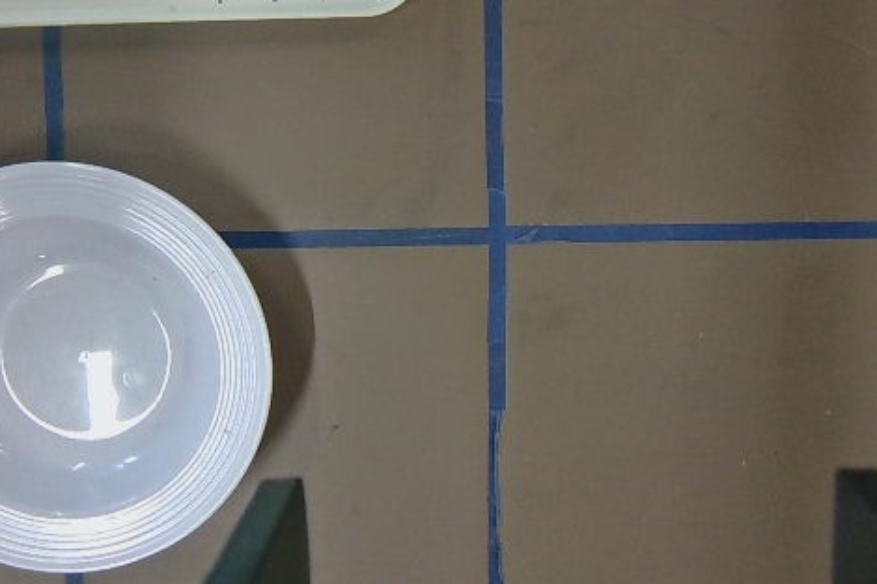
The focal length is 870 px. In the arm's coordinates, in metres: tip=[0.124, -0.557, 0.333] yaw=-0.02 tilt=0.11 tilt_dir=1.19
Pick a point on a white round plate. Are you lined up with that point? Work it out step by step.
White round plate: at (77, 362)
Going straight down, the gripper lands at: (501, 276)
Offset right in the image ≈ -0.239 m
Offset up in the image ≈ -0.042 m
Image right, in the arm's axes = (cos(yaw), sin(yaw)) = (cos(-0.02), sin(-0.02)) = (1.000, -0.020)
Image up, in the arm's axes = (-sin(yaw), cos(yaw)) = (0.020, 1.000)
Move = offset right × image right + offset up × image up = -0.239 × (1.000, -0.020) + (-0.042) × (0.020, 1.000) = (-0.240, -0.037) m
Goal = tip + move = (0.124, -0.557) + (-0.240, -0.037) = (-0.116, -0.594) m
Length of the move = √((-0.240)² + (-0.037)²) = 0.243 m
Lined up (within 0.02 m)? 0.243 ≥ 0.02, so no
